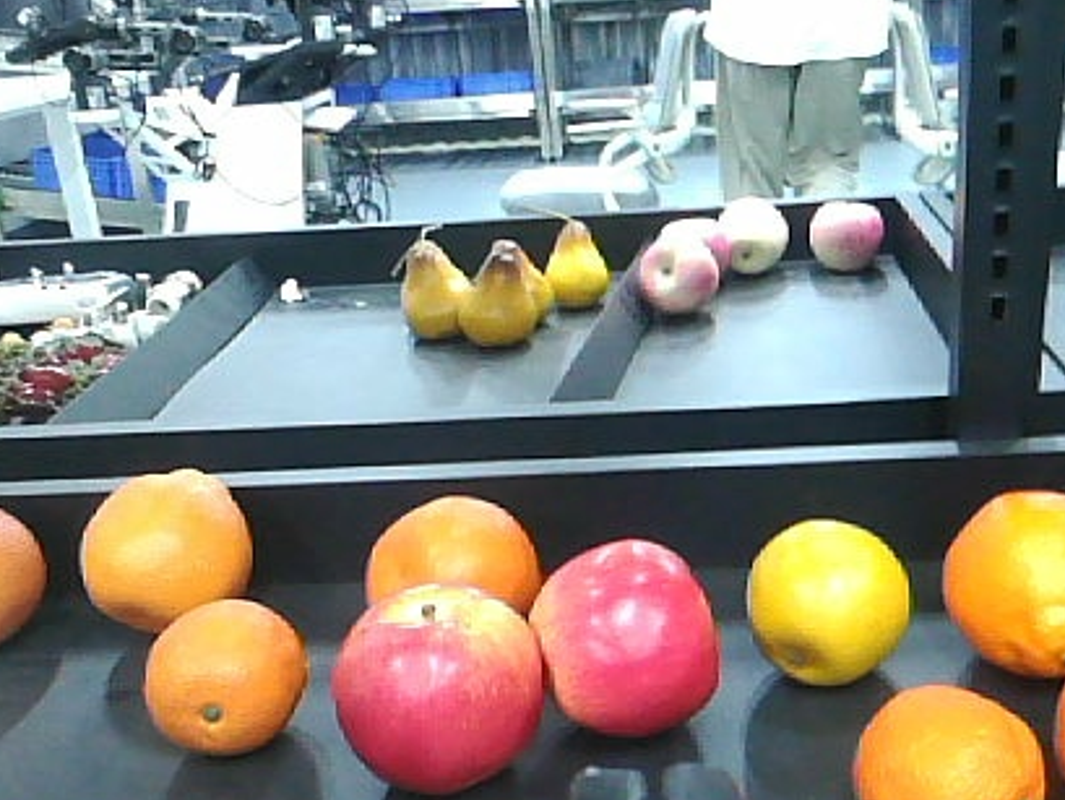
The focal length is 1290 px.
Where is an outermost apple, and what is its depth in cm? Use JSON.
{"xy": [436, 681], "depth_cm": 56.8}
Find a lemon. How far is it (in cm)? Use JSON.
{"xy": [824, 585], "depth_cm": 64.0}
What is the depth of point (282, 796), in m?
0.619
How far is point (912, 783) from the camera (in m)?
0.507
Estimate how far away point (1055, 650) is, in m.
0.630
